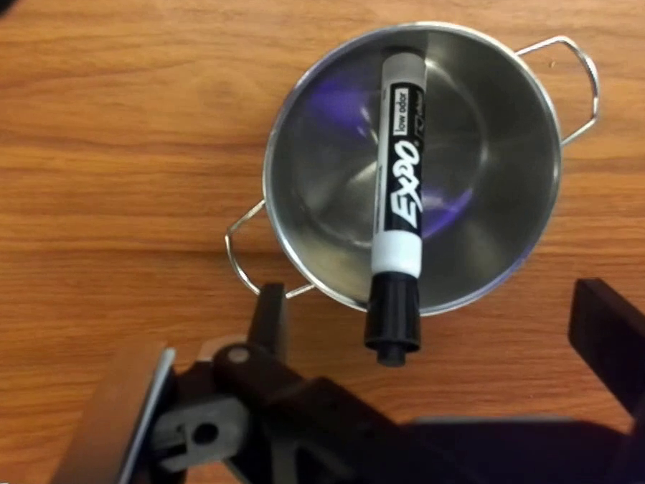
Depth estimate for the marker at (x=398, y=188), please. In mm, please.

181 millimeters

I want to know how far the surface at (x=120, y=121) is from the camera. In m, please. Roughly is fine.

0.24 meters

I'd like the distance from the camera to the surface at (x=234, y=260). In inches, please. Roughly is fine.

10 inches

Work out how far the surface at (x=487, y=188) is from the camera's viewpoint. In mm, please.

208 millimeters

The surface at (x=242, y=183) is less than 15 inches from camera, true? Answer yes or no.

yes

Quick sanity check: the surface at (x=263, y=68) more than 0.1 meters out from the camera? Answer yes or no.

yes

